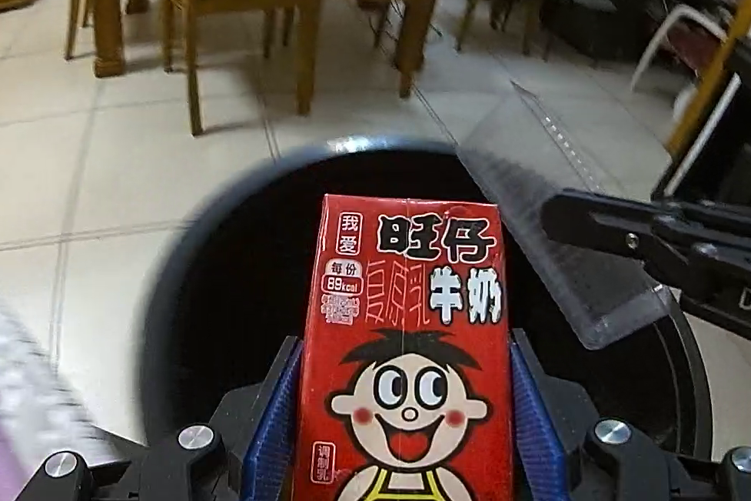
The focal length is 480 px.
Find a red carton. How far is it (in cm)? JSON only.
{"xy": [404, 442], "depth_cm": 9.4}
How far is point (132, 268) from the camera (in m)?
0.99
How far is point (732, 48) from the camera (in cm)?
122.0
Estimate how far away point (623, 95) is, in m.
2.47
